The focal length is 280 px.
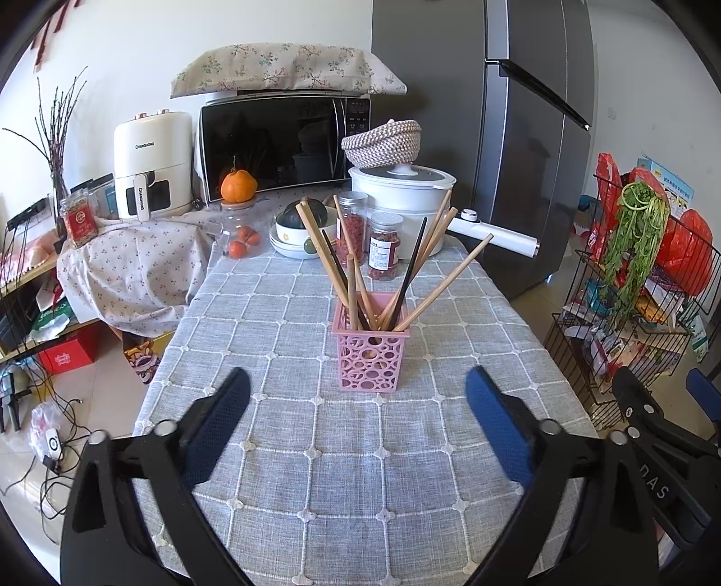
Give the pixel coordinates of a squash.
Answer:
(294, 216)

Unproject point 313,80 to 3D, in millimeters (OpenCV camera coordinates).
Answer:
(-115, -530, 531)

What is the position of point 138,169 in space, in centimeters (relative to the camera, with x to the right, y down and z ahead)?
(-56.0, -31.7, 47.8)

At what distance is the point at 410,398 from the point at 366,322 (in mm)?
110

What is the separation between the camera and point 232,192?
518 mm

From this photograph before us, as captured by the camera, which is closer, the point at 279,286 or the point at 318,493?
the point at 318,493

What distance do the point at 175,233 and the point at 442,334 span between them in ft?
2.15

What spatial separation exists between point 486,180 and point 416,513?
2.345 feet

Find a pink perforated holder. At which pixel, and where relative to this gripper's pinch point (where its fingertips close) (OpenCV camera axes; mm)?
(370, 359), offset (11, 35, 166)

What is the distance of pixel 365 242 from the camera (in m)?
0.57

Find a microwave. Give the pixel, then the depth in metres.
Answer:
(280,140), 0.601 metres

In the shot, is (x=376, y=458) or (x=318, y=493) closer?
(x=318, y=493)

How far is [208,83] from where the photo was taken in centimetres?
40.0

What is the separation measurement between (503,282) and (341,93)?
0.79 meters

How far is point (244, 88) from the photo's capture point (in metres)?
0.46

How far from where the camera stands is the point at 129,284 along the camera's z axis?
54.5 centimetres

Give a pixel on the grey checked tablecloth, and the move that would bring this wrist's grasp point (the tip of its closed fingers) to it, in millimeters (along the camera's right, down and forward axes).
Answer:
(316, 451), offset (-47, 131, 128)

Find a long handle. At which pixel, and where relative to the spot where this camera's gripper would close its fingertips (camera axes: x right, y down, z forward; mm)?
(504, 236), offset (298, -155, 378)

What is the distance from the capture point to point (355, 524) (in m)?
0.19

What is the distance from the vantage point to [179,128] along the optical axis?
1.677 ft

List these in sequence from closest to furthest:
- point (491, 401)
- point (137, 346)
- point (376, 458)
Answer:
point (491, 401) < point (376, 458) < point (137, 346)

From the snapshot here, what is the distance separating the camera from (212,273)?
547 millimetres
